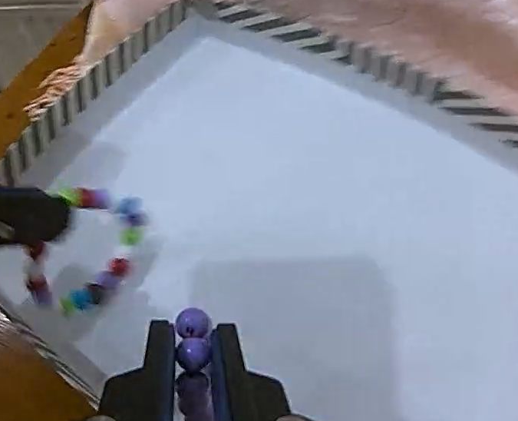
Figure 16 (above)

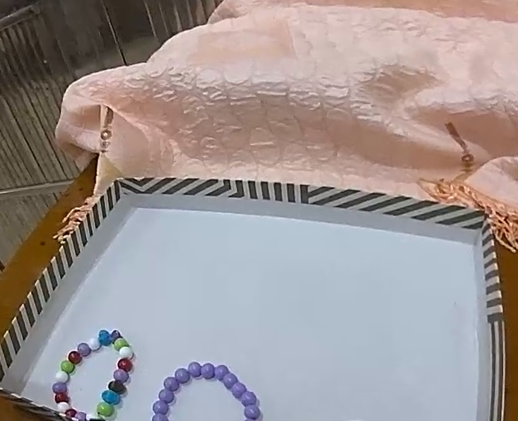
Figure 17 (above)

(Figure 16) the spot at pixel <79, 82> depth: 10.4 in
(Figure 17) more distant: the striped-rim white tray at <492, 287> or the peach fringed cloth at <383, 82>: the peach fringed cloth
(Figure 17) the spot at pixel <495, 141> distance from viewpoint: 14.2 in
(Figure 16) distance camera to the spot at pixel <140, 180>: 10.4 in
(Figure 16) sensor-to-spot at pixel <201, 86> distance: 11.7 in
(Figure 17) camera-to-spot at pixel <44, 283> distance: 12.3 in
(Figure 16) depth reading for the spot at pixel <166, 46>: 12.0 in
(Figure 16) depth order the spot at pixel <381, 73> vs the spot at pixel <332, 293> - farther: the spot at pixel <381, 73>
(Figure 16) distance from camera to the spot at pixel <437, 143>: 10.1 in
